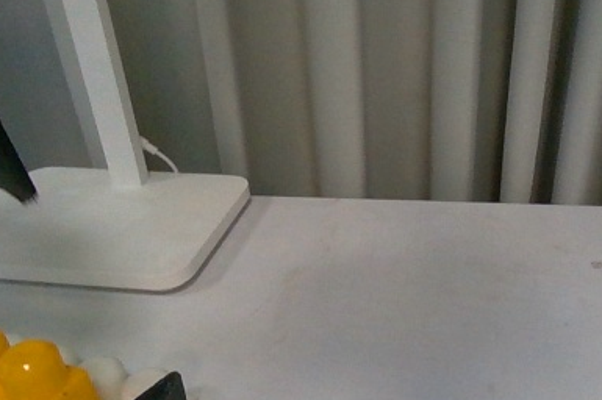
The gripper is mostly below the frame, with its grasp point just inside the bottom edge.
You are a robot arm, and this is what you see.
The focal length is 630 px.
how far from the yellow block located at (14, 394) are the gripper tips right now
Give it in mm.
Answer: approx. 229 millimeters
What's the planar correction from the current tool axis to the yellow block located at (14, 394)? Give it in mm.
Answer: left by 161 millimeters; down by 113 millimeters
